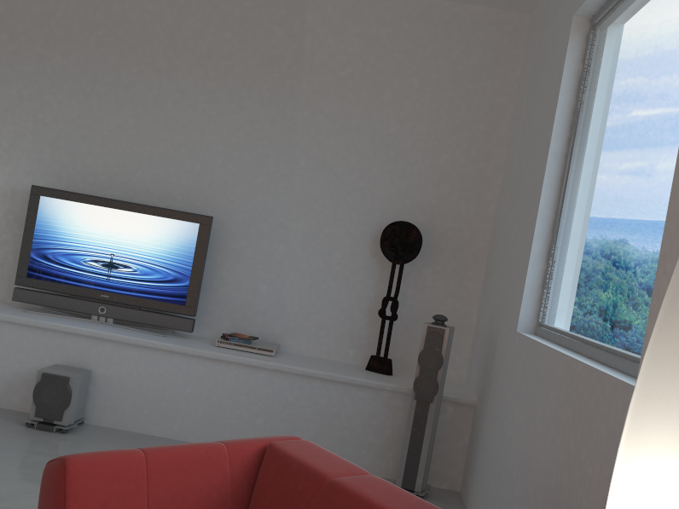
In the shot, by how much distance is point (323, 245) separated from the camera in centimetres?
579

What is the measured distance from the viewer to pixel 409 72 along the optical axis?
578cm

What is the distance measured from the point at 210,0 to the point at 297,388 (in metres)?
3.02

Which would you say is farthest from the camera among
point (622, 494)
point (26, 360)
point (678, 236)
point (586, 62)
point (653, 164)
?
point (26, 360)

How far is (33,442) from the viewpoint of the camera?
4.61 meters

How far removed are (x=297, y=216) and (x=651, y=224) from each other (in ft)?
10.9

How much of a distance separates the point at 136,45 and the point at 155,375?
2537 millimetres

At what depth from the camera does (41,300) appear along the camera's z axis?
561 cm

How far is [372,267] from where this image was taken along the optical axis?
18.9ft

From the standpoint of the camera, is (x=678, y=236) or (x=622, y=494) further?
(x=678, y=236)

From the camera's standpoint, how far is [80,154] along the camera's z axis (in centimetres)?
586

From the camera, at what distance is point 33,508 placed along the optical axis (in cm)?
361

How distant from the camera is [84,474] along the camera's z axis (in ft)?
7.68

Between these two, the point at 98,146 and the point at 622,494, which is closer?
the point at 622,494

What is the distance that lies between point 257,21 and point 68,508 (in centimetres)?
436

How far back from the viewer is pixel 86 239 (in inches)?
221

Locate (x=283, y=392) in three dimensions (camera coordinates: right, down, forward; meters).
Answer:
(-0.38, 0.95, 5.19)

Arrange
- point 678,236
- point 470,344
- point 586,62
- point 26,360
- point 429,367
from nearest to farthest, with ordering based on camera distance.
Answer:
1. point 678,236
2. point 586,62
3. point 429,367
4. point 26,360
5. point 470,344

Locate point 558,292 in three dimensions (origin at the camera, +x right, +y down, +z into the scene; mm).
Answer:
(1161, 204, 3998)

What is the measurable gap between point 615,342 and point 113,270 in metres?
3.80

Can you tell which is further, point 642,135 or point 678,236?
point 642,135

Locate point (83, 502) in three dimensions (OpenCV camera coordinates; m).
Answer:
(-0.78, 0.76, 2.30)

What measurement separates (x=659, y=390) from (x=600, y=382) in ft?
5.59
